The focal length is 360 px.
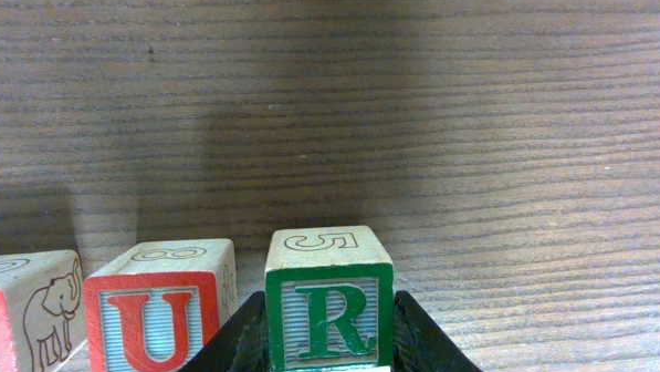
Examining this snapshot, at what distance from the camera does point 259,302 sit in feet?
0.285

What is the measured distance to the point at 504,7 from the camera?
0.116 metres

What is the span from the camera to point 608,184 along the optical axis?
12.7 centimetres

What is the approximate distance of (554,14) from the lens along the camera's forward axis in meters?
0.118

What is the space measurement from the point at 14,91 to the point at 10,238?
43 mm

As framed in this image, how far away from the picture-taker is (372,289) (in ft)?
0.262

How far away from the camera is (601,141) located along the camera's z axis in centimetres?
12.5

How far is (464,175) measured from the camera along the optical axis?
120 millimetres

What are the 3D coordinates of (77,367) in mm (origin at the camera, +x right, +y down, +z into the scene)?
(-80, 57, 111)

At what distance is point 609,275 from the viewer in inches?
5.17

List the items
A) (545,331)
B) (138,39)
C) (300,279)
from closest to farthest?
(300,279), (138,39), (545,331)

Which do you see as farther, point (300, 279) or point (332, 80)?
point (332, 80)

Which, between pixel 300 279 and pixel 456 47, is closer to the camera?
pixel 300 279

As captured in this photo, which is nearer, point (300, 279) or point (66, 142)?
point (300, 279)

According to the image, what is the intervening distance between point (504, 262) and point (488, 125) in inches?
1.88

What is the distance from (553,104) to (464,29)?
0.131ft

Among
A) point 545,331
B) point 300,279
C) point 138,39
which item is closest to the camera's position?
point 300,279

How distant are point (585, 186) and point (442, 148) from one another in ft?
0.179

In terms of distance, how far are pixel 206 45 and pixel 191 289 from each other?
0.228ft

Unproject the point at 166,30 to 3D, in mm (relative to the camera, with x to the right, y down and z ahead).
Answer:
(-48, -46, 104)

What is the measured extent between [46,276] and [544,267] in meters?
0.155

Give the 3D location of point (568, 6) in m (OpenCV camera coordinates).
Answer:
(0.079, -0.059, 0.118)

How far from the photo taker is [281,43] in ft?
0.356
